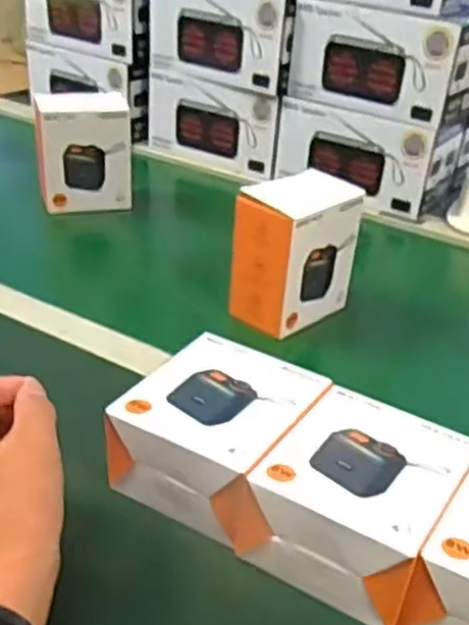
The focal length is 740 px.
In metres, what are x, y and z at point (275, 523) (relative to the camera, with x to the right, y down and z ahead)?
(0.023, 0.114, 0.392)

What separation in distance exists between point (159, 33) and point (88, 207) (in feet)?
0.833

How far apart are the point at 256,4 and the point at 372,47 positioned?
140 mm

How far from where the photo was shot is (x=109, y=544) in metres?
0.409

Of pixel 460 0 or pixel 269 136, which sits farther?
pixel 269 136

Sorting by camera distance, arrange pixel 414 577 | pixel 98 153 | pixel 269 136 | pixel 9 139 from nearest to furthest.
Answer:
pixel 414 577 < pixel 98 153 < pixel 269 136 < pixel 9 139

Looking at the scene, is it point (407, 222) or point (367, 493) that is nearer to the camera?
point (367, 493)

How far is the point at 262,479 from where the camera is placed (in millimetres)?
392

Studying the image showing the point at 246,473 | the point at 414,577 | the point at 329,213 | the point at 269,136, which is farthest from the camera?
the point at 269,136

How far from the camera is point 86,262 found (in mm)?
883

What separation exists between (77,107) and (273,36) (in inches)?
9.33

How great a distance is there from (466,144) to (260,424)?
0.655m

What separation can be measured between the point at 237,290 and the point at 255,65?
1.157 ft

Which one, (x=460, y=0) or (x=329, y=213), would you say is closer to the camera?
(x=329, y=213)

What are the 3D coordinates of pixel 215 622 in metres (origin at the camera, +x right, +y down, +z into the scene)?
(-0.010, 0.166, 0.379)

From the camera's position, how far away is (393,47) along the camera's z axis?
2.764ft

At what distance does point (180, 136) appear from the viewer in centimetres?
101.2

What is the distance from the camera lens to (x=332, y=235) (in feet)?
2.155

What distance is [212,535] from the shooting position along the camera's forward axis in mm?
429

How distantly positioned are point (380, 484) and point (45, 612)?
0.611 feet

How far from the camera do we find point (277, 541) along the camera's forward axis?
0.396 meters

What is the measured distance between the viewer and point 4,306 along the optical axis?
2.144 feet

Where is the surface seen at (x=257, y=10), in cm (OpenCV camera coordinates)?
(2.4, -32.6, 89.1)
